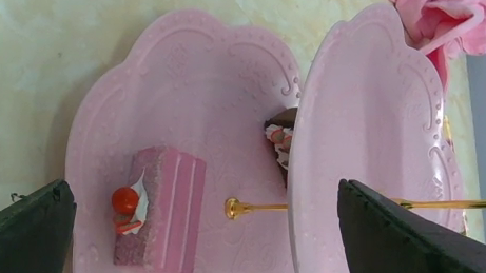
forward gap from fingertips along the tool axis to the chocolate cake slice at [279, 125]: 5.6 in
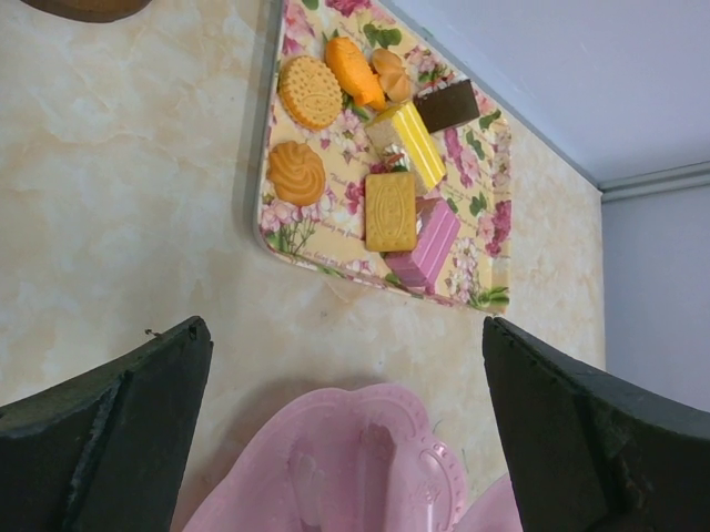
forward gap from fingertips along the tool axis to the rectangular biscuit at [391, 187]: 7.3 in
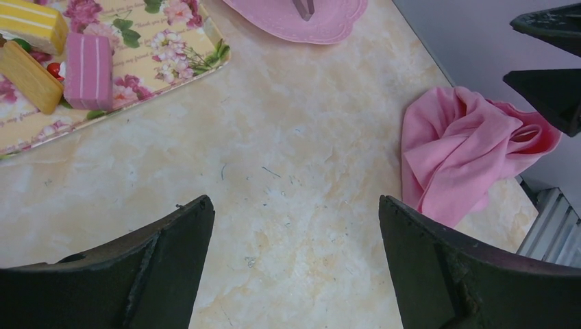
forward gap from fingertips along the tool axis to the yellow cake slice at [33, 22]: 7.0 in
